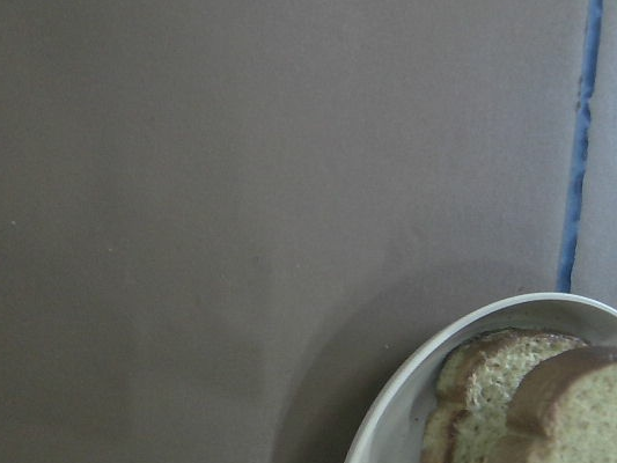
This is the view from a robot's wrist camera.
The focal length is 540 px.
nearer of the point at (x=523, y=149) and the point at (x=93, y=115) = point at (x=93, y=115)
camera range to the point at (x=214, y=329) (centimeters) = 20
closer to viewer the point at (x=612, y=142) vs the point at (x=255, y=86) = point at (x=255, y=86)
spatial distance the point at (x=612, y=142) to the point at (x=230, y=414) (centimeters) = 23
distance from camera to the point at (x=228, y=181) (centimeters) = 21
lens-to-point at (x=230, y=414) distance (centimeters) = 20
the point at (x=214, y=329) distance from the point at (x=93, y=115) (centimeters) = 9
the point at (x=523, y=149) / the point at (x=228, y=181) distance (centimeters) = 15
